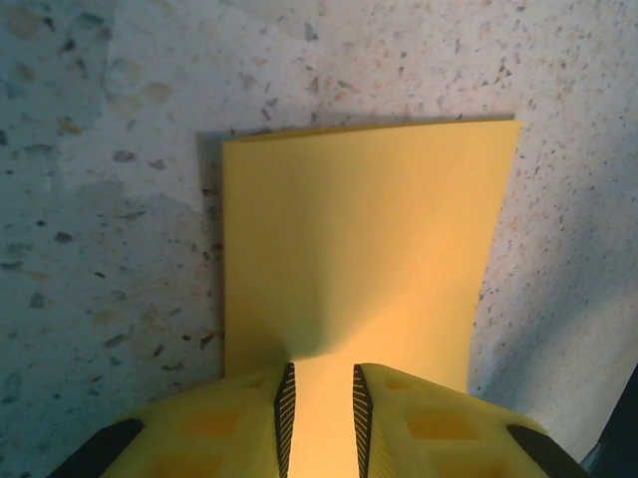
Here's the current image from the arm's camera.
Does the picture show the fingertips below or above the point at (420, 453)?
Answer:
above
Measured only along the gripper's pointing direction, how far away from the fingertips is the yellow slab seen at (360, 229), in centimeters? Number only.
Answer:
1.1
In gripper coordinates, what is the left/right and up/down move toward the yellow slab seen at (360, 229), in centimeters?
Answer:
0.8 to the right / 3.5 up
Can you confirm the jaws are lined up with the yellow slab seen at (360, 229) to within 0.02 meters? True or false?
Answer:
false
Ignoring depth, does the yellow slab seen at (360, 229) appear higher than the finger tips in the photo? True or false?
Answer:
true
